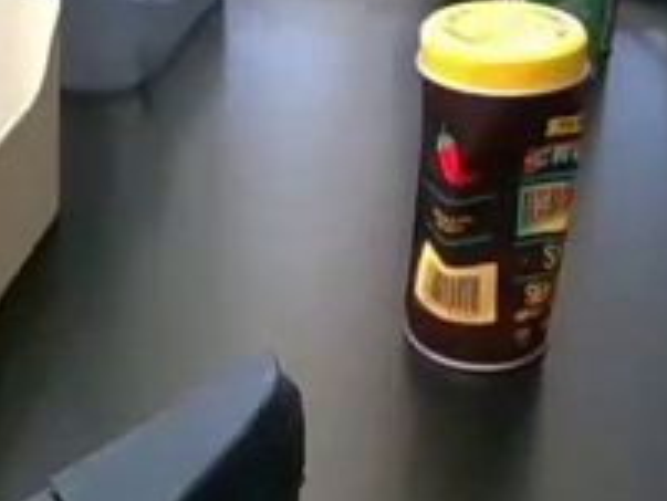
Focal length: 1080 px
What is the depth value of pixel [217, 250]? Measure in centimetres. No need to be exact.
44
What is the depth value of pixel [406, 446]? Measure in centimetres. No need to be exact.
34
What is the depth value of pixel [323, 452]? Measure in centimetres. No need to be exact.
34
What is the depth value of pixel [419, 237]? Measure in centimetres. No need to be exact.
35
What is the depth value of pixel [184, 363]? Measure in centimetres. No need to be exact.
38
What is the depth value of pixel [393, 446]? Measure in centimetres. No need to be exact.
34
How far away from the viewer does pixel [452, 369] sit? Measure in centimetres. No need to be exact.
37
distance pixel [323, 452] and pixel [217, 250]
Measure in centimetres. No need to be exact.
12
